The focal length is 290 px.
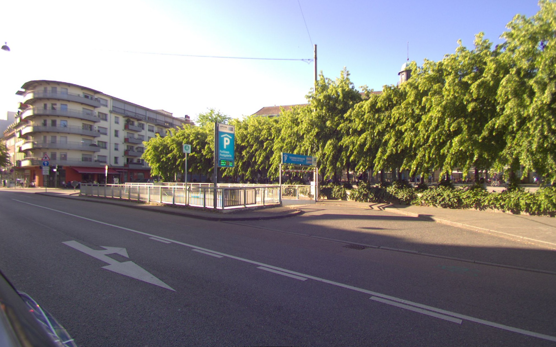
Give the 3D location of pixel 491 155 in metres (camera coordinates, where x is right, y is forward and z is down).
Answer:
(8.98, 11.88, -0.69)

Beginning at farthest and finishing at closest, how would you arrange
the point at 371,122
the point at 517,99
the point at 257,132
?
the point at 257,132
the point at 371,122
the point at 517,99

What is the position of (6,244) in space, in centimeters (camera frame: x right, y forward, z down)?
(-618, 668, 162)

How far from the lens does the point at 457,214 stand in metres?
11.3

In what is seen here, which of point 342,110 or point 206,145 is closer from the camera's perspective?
point 342,110

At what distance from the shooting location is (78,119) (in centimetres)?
5201

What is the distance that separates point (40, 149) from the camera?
162 ft

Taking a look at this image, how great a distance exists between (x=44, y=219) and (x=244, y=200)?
7861 millimetres

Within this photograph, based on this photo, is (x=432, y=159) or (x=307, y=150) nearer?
(x=432, y=159)

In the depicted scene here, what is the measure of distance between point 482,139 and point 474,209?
10.4ft

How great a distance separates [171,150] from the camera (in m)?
34.3

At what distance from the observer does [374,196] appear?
16710 millimetres

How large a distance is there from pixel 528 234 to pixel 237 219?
879 cm

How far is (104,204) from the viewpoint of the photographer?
18.6m

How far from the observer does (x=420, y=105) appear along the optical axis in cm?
1417

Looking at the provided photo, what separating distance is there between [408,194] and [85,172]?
183 feet

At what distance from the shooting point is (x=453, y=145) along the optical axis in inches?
515

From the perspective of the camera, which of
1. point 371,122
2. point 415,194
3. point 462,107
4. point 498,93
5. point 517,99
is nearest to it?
point 517,99

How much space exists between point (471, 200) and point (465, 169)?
53.1 inches

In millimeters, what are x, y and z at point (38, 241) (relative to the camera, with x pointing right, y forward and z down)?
(-5710, 7013, 1623)

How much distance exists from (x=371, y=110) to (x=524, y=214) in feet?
28.0

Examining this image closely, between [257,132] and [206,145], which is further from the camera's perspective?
[206,145]

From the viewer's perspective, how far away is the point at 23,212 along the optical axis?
1368 cm
